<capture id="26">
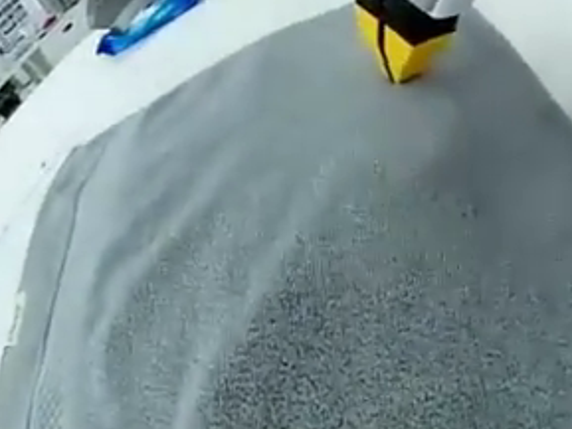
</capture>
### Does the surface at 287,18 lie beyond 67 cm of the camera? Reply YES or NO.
NO

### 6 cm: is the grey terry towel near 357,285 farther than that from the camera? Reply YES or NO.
YES

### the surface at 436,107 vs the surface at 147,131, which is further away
Checking the surface at 436,107 against the surface at 147,131, the farther from the camera turns out to be the surface at 147,131.

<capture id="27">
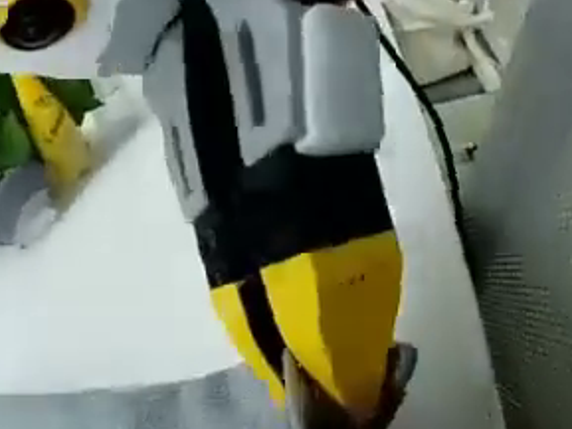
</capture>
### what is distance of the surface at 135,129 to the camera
Looking through the camera, the surface at 135,129 is about 61.0 cm away.

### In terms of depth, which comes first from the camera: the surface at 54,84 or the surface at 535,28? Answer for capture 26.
Looking at the surface at 54,84 and the surface at 535,28, the camera sits closer to the surface at 535,28.

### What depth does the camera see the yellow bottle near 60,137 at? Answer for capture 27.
The image puts the yellow bottle near 60,137 at a depth of 50.6 cm.

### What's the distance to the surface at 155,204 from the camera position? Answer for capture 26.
Seen from the camera, the surface at 155,204 lies at a depth of 23.1 cm.

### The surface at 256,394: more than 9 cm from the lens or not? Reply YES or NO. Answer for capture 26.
YES

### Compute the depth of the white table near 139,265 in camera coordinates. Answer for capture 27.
The range from the camera to the white table near 139,265 is 30.2 cm.

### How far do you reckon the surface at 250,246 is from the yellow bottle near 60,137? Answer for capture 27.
The vector from the surface at 250,246 to the yellow bottle near 60,137 has a length of 52.3 cm.

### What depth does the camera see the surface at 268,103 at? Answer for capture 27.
The surface at 268,103 is at a depth of 8.4 cm.

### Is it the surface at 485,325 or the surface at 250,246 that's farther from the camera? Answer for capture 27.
When the surface at 485,325 and the surface at 250,246 are compared by camera distance, the farther is the surface at 485,325.

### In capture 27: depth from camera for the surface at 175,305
The range from the camera to the surface at 175,305 is 24.9 cm.

